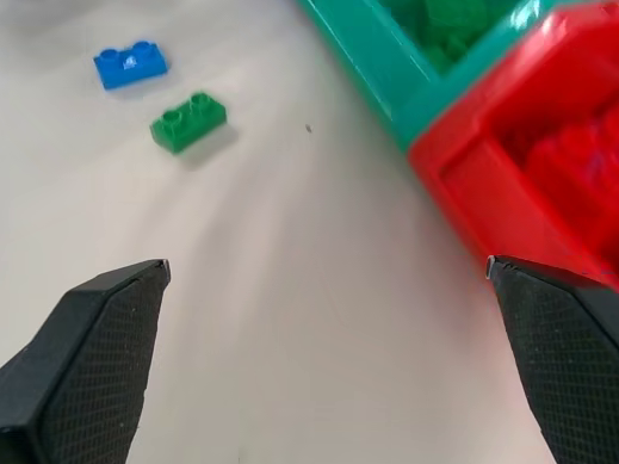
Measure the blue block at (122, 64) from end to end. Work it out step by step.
True size ≈ 3.1 cm
Edge pixels: (98, 72), (161, 54)
Apparent size = √((161 − 98)² + (72 − 54)²) = 66 px
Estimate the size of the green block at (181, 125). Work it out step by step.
True size ≈ 3.3 cm
Edge pixels: (156, 142), (217, 102)
Apparent size = √((217 − 156)² + (142 − 102)²) = 73 px
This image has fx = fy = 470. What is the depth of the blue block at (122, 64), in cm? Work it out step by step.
Distance = focal length × true size ÷ apparent size = 470 × 3.1 ÷ 66 = 22.1 cm
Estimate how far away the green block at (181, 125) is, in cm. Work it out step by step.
Distance = focal length × true size ÷ apparent size = 470 × 3.3 ÷ 73 = 21.2 cm
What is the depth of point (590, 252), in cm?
13.3
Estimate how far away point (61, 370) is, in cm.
6.0
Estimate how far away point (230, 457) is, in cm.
14.4
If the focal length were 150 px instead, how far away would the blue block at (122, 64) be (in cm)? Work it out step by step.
Distance = focal length × true size ÷ apparent size = 150 × 3.1 ÷ 66 = 7.0 cm
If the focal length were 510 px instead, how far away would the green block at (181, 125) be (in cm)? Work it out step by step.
Distance = focal length × true size ÷ apparent size = 510 × 3.3 ÷ 73 = 23.1 cm
